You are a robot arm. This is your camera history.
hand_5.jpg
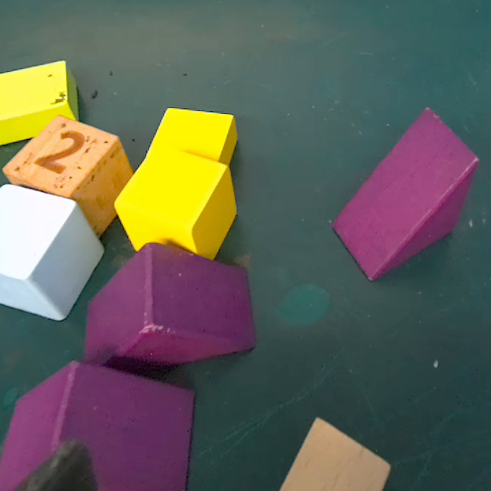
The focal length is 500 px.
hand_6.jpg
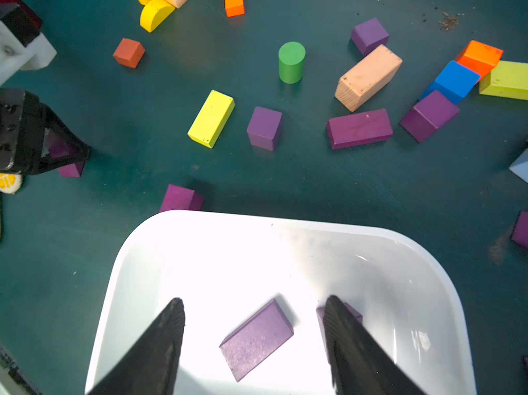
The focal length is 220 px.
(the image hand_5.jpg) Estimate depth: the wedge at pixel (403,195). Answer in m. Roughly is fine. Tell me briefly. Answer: Around 0.19 m.
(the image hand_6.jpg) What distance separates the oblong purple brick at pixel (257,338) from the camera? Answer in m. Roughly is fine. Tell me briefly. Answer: The depth is 0.20 m.
